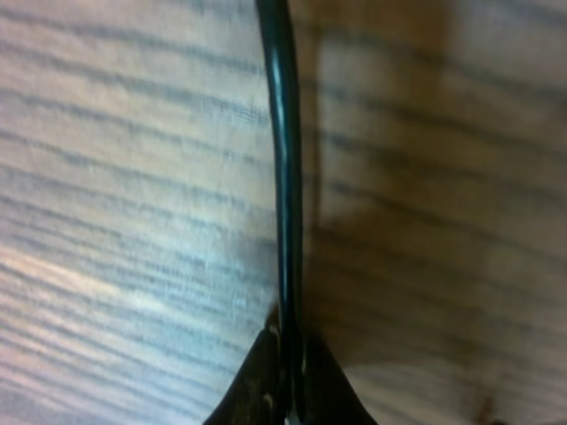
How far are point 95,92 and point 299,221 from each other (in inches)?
1.96

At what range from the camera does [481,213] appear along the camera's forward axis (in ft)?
0.25

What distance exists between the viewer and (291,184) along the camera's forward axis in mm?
78

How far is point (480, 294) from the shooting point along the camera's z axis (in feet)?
0.28

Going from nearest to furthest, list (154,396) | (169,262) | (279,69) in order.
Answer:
1. (279,69)
2. (169,262)
3. (154,396)

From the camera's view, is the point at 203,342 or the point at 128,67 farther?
the point at 203,342

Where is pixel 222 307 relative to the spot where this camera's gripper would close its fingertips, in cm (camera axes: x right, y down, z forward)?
(-1.9, -1.1, 0.2)

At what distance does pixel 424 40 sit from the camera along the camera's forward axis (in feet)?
0.22

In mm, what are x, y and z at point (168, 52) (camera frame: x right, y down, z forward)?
(-22, -31, 75)

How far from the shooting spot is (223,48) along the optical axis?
0.07 meters

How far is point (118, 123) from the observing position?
0.08 meters

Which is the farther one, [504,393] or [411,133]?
[504,393]

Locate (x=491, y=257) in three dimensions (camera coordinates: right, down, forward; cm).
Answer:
(4.5, 1.0, 8.0)

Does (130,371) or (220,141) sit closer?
(220,141)

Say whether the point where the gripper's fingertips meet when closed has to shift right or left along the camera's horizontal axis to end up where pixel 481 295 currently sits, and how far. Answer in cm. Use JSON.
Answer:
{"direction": "right", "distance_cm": 4.1}

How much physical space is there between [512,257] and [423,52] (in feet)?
0.15

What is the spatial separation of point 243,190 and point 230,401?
41 millimetres

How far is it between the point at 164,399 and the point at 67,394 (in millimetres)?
32

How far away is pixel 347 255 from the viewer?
8.5 centimetres

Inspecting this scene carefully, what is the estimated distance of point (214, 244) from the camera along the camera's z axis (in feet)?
0.30

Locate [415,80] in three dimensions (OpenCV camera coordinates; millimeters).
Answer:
(24, -24, 69)

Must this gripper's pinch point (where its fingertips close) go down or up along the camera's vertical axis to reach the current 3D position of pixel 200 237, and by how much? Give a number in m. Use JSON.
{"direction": "up", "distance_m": 0.029}

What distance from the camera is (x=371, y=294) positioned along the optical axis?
0.09 m

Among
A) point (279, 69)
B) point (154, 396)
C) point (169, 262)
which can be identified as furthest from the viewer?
point (154, 396)

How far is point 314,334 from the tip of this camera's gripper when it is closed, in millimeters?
9

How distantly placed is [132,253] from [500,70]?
8.8 centimetres

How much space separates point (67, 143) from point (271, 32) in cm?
5.1
